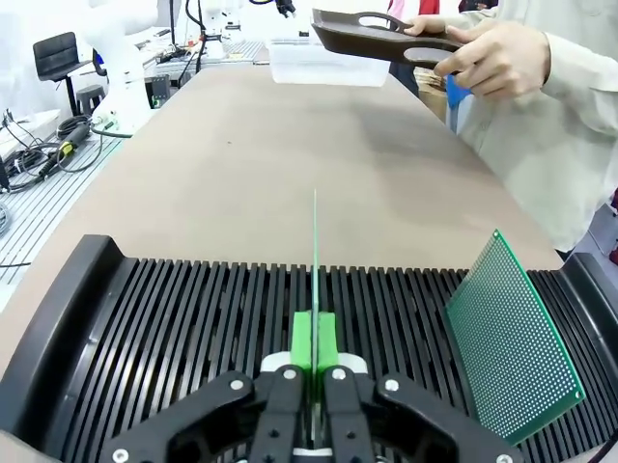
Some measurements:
1. Check whether the surface at (413, 255) lies at a greater depth than the surface at (404, 196). Reply YES or NO.
NO.
2. How far is the rack at (194, 329) from me, looking through this camera? A rough figure will do.
23 centimeters from the camera.
